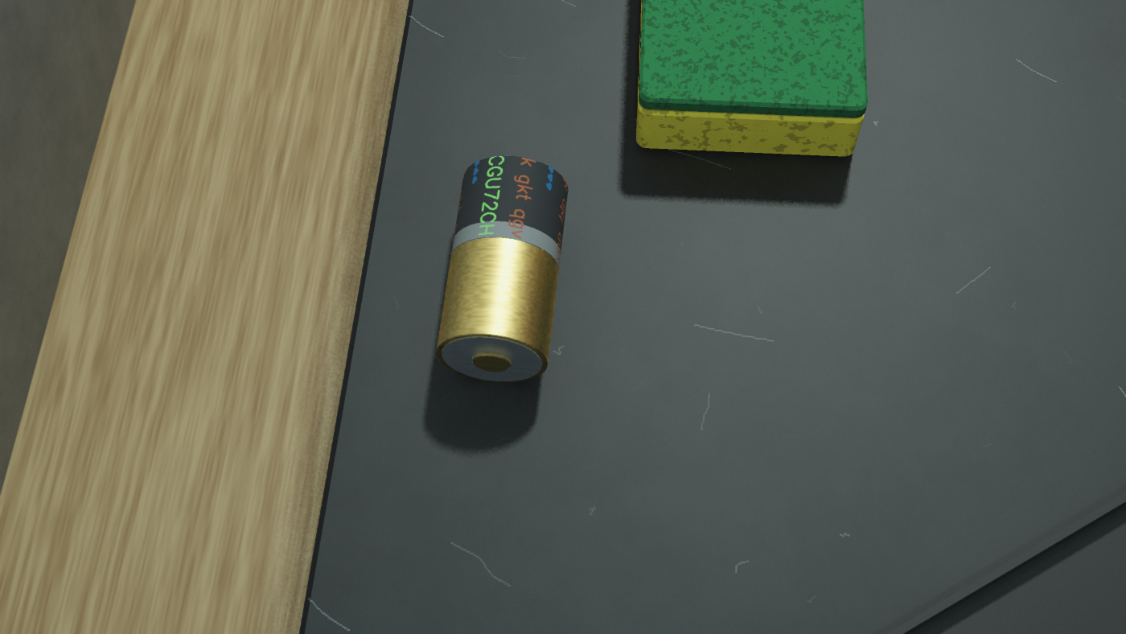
the battery at pixel (503, 270) depth from viewpoint ... 17.8 inches
distance the battery at pixel (503, 270) to the point at (1101, 600) ... 7.6 inches
the point at (1083, 628) distance from the point at (374, 168) ... 34.8 inches
depth reading for the point at (471, 233) ... 18.2 inches
the point at (363, 395) / the point at (744, 96) distance ... 5.9 inches
the point at (744, 96) depth estimate ... 19.1 inches
the point at (363, 395) observed depth ... 18.5 inches
farther object (the point at (961, 462) | the point at (374, 168)) ... the point at (374, 168)
